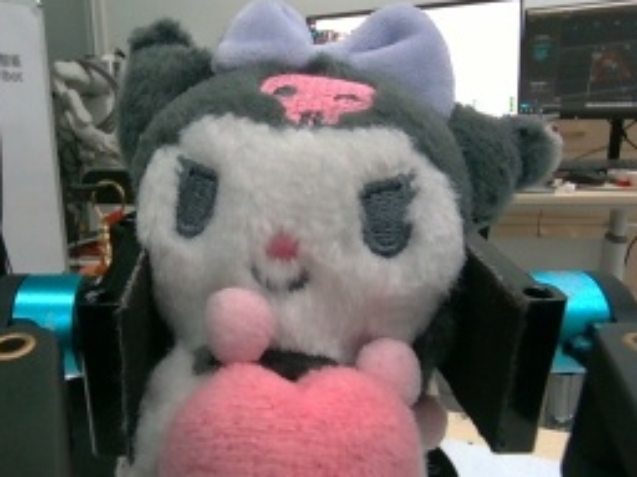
farther from camera (the point at column 130, row 306 vs the point at column 367, row 33):
the point at column 367, row 33
the plush toy at pixel column 294, row 291 depth from viewpoint:
0.064 meters
range to the point at column 230, row 3:
3.179 meters
the point at column 471, row 393 depth (from camera):
0.083 meters
